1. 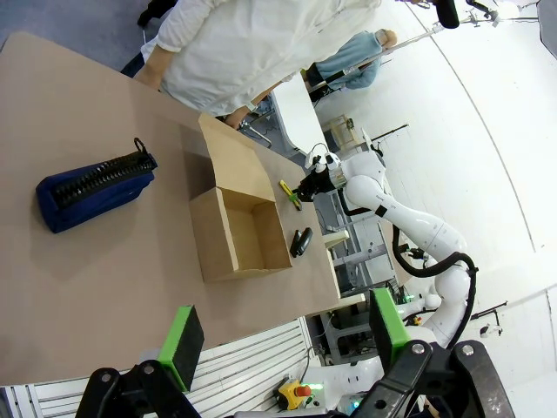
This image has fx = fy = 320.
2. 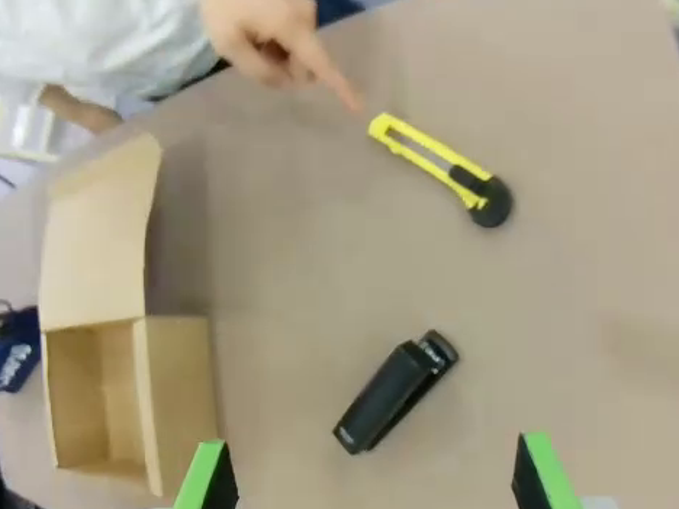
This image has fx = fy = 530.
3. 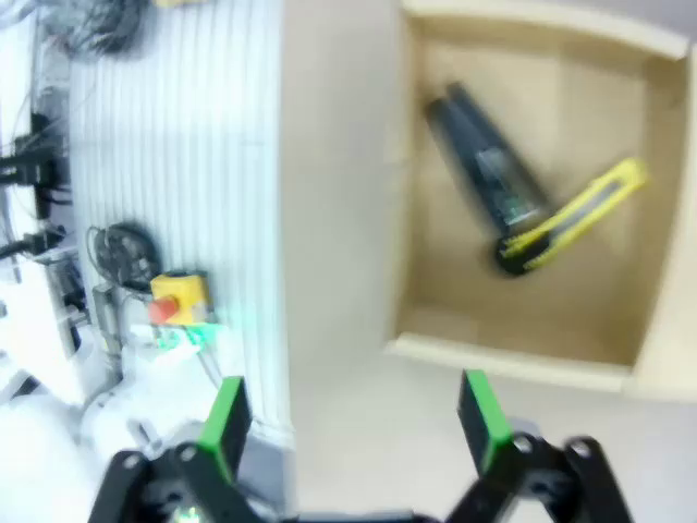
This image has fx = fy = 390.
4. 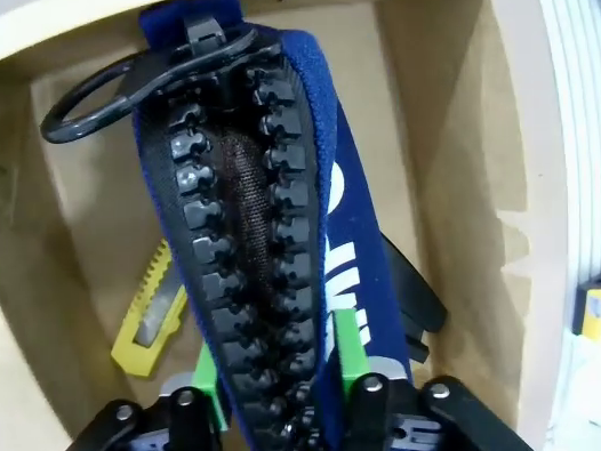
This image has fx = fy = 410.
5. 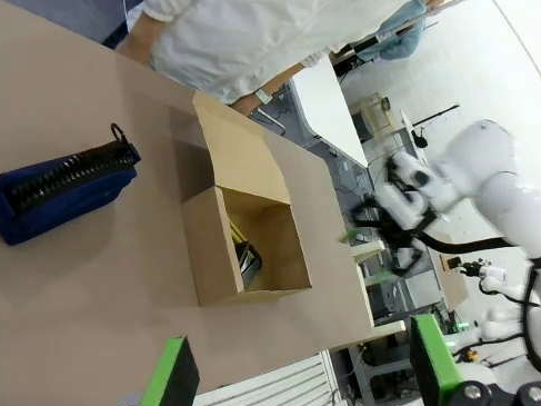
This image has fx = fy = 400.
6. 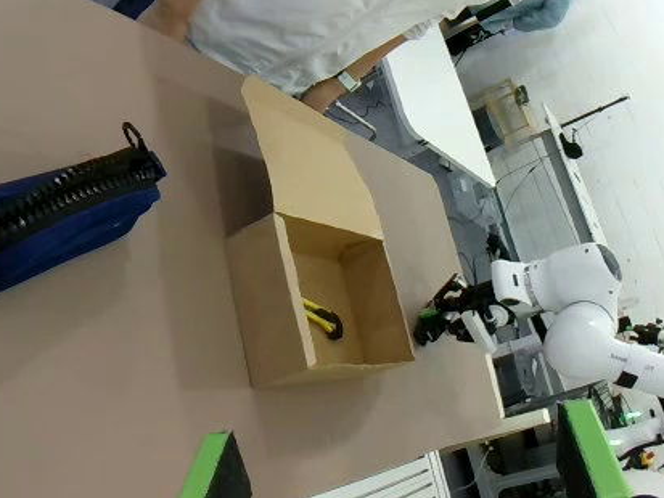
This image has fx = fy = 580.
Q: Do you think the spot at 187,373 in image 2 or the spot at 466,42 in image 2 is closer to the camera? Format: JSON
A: {"answer": "spot at 466,42 in image 2"}
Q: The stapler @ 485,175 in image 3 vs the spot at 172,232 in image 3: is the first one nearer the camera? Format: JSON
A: {"answer": true}
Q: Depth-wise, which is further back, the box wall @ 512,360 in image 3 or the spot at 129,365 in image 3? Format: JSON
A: {"answer": "spot at 129,365 in image 3"}
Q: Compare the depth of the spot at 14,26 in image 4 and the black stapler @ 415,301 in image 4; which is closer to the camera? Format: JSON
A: {"answer": "spot at 14,26 in image 4"}
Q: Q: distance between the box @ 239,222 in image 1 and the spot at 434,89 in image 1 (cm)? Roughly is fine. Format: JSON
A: {"answer_cm": 436}
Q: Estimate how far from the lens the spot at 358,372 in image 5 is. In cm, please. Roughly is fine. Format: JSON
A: {"answer_cm": 264}
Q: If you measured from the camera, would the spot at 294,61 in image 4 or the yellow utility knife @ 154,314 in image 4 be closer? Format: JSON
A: {"answer": "spot at 294,61 in image 4"}
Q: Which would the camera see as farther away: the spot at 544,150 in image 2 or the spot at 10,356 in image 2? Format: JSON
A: {"answer": "spot at 10,356 in image 2"}
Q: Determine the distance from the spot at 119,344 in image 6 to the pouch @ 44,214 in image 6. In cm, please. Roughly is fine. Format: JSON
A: {"answer_cm": 17}
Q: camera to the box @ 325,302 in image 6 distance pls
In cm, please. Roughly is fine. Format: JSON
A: {"answer_cm": 82}
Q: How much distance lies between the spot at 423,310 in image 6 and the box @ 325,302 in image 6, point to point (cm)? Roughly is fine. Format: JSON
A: {"answer_cm": 28}
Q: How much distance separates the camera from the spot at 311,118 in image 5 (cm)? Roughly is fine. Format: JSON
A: {"answer_cm": 139}
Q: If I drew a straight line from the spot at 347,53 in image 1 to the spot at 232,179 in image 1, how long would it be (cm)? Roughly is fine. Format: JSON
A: {"answer_cm": 252}
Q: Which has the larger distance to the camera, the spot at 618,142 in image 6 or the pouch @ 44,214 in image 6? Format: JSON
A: {"answer": "spot at 618,142 in image 6"}
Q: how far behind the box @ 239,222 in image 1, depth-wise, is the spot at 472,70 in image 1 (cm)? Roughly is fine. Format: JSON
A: {"answer_cm": 285}
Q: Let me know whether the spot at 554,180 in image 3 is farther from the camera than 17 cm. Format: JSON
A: {"answer": true}
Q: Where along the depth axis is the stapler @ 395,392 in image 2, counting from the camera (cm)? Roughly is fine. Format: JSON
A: {"answer_cm": 38}
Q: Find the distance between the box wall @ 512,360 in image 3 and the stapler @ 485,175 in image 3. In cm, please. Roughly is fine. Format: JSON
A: {"answer_cm": 13}
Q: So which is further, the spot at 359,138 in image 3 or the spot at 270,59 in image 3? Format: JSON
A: {"answer": "spot at 270,59 in image 3"}
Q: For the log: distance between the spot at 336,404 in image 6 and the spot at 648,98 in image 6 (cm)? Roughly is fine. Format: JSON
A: {"answer_cm": 418}
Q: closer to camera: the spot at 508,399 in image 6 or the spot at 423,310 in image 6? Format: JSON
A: {"answer": "spot at 423,310 in image 6"}
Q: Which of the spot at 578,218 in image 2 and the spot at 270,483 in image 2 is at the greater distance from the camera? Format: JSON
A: {"answer": "spot at 270,483 in image 2"}
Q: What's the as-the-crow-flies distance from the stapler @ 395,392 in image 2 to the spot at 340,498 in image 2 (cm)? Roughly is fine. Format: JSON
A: {"answer_cm": 15}
